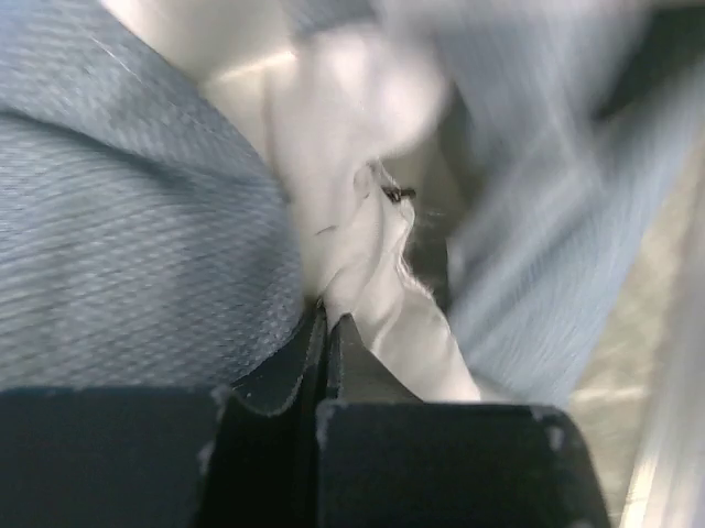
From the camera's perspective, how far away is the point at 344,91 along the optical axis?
0.522ft

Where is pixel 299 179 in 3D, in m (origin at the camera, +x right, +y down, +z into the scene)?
(-0.019, -0.032, 0.159)

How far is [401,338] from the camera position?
0.523 feet

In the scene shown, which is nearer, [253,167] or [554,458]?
[554,458]

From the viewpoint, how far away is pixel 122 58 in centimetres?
13.5

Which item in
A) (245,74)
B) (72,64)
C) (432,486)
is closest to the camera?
(432,486)

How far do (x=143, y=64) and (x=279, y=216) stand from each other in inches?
2.55

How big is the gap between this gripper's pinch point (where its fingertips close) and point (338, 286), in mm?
12

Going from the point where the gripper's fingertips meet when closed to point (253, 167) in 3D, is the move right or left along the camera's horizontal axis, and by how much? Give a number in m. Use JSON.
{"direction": "left", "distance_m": 0.028}

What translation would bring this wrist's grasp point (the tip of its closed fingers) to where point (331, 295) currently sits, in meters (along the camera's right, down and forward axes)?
(-0.001, -0.008, 0.003)

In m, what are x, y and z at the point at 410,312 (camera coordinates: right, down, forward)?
(0.023, 0.018, 0.165)

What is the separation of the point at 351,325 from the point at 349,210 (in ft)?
0.171

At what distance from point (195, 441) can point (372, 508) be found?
0.014 meters

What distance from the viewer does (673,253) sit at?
333 mm

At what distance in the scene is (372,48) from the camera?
6.20 inches

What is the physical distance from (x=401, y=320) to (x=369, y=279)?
2.0 centimetres

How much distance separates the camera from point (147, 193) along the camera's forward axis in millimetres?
137

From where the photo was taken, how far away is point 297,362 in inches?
3.76

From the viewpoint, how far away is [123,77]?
0.136 m

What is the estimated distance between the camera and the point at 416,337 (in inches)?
6.37

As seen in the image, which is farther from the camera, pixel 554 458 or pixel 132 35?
pixel 132 35

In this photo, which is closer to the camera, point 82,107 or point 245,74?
point 82,107

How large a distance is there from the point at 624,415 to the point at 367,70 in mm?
314

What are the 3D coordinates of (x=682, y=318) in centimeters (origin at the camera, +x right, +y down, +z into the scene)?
(26.1, 4.1, 33.6)

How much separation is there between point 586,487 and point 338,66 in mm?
157

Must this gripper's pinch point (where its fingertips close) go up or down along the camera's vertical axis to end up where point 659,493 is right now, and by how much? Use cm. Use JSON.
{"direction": "down", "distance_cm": 15.7}

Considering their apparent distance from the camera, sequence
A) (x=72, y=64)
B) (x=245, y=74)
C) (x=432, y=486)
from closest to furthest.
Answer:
(x=432, y=486), (x=72, y=64), (x=245, y=74)
